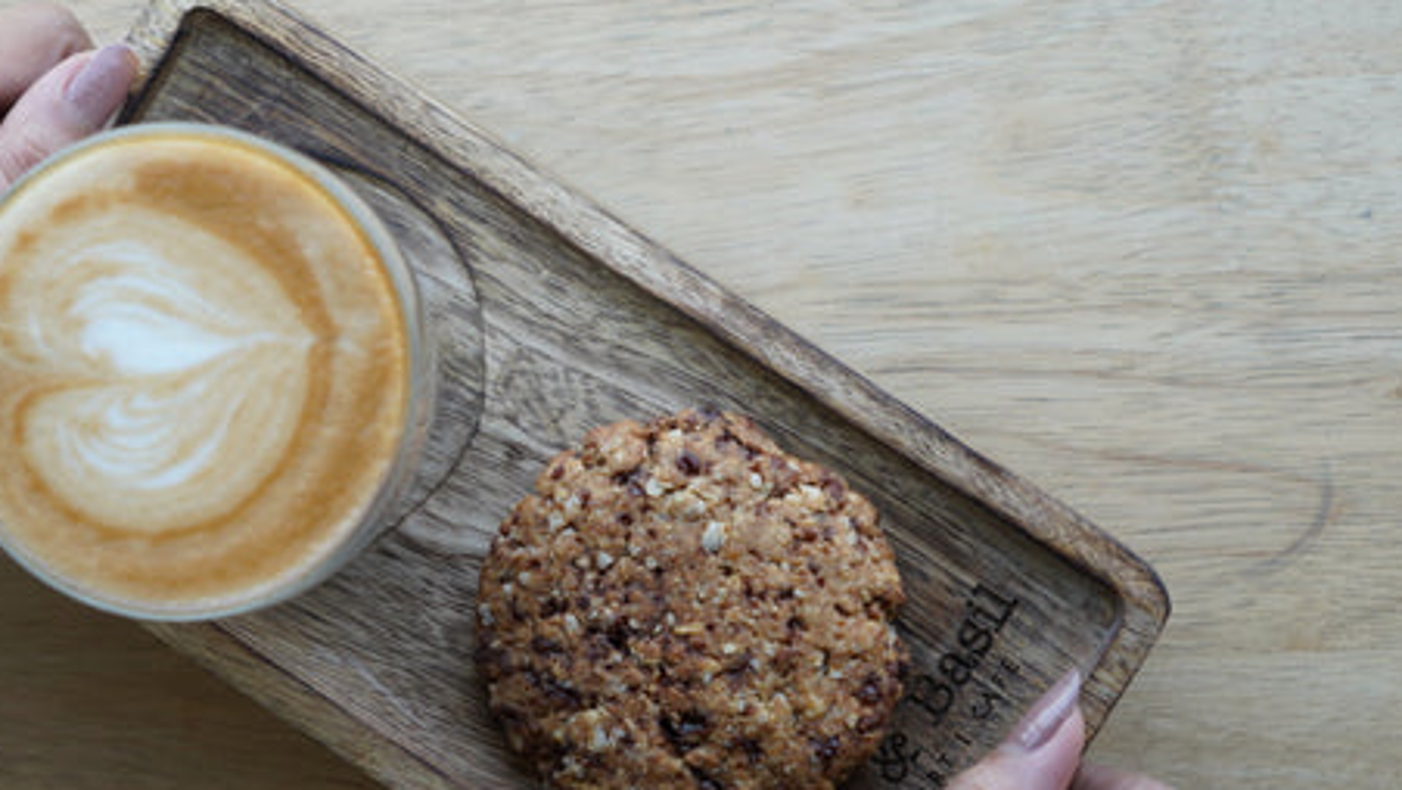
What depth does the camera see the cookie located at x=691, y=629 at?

roughly 42.1 cm

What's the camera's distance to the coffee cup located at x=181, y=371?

roughly 39.0 cm

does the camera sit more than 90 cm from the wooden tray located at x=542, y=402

no

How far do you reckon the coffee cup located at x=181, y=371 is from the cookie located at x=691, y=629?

roughly 10.6 cm

